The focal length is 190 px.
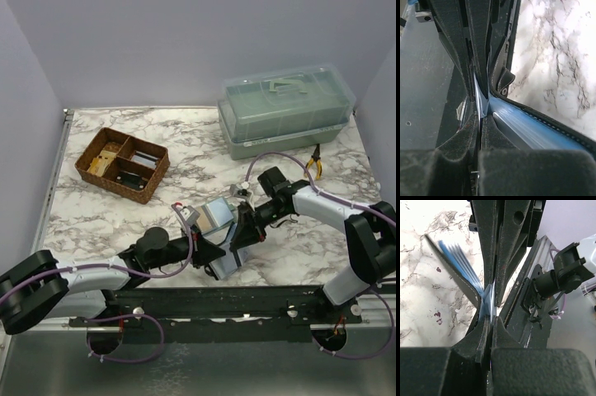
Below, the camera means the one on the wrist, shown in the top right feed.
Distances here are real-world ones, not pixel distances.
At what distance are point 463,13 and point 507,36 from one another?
0.209 metres

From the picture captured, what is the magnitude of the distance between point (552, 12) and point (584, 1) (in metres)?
0.045

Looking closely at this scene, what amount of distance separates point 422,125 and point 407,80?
0.190m

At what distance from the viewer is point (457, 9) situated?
12.4 centimetres

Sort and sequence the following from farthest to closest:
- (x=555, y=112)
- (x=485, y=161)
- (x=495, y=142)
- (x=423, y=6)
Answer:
(x=555, y=112), (x=423, y=6), (x=495, y=142), (x=485, y=161)

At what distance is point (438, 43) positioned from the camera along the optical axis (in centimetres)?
48.3

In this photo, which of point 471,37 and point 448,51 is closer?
point 471,37

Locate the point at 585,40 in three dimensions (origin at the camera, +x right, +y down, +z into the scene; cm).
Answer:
(11.0, -7.2, 23.8)

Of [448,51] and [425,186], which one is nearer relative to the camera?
[425,186]

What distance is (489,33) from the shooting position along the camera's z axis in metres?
0.149

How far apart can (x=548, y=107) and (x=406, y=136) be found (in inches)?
14.04

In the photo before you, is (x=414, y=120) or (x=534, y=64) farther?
(x=414, y=120)

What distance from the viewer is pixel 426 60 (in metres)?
0.498

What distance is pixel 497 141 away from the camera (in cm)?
9.0

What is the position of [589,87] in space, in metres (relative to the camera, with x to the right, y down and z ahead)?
(0.105, -0.012, 0.219)

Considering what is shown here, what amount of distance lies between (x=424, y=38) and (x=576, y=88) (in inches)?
18.66

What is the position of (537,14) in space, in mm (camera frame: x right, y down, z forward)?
(63, -135, 302)

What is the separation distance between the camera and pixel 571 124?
0.723 ft

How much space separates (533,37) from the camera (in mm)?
293

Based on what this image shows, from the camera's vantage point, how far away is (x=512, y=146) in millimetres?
85

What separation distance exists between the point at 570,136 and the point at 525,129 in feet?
0.084

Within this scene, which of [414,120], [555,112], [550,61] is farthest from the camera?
[414,120]

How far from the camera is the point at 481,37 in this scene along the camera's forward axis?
13.4cm
